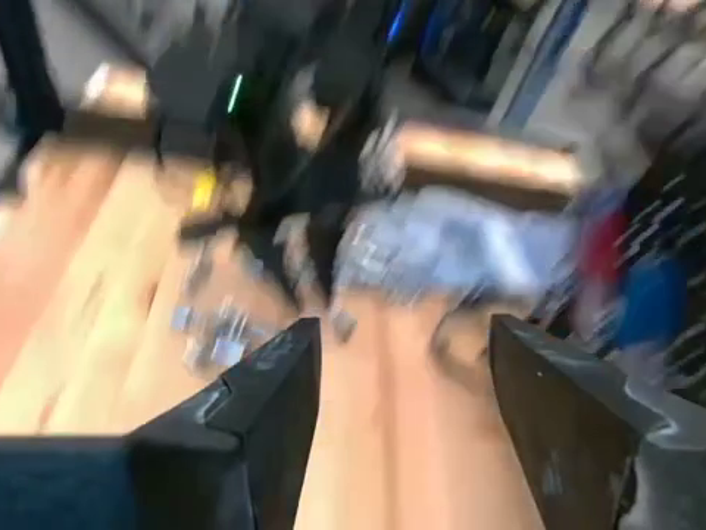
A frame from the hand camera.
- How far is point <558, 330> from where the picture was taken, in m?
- 0.436 metres
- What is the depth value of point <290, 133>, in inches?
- 15.1 inches
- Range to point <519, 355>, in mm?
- 89 millimetres
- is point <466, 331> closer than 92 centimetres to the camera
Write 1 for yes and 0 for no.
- 1
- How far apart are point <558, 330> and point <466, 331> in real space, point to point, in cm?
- 10.7 centimetres
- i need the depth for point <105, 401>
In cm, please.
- 38.4 centimetres
